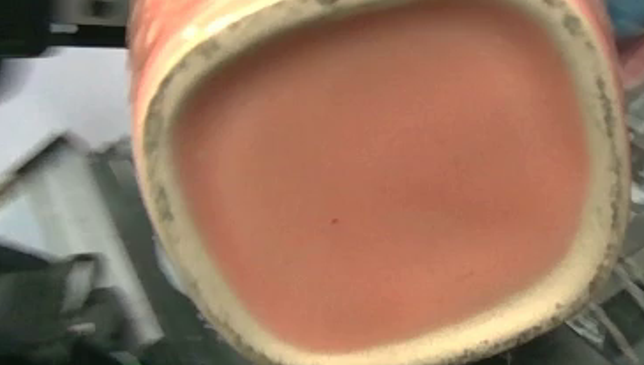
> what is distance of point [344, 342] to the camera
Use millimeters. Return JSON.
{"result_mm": 83}
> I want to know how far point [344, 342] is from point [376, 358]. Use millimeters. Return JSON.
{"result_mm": 4}
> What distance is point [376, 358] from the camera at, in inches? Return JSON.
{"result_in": 3.3}
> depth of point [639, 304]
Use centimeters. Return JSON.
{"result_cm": 37.9}
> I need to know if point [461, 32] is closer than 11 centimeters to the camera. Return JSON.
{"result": true}
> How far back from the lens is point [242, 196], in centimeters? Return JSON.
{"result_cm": 7.8}
